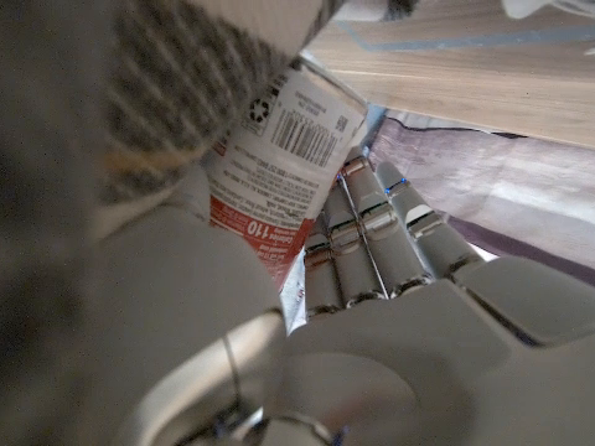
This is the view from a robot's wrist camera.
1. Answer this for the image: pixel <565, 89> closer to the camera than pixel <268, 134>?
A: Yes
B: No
B
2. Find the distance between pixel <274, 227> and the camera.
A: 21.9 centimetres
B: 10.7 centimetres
B
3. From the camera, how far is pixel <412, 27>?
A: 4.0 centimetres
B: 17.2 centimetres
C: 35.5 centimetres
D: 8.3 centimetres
C
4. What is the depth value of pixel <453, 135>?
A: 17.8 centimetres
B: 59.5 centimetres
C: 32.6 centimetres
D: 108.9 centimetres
B
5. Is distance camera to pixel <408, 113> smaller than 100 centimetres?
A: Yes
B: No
A
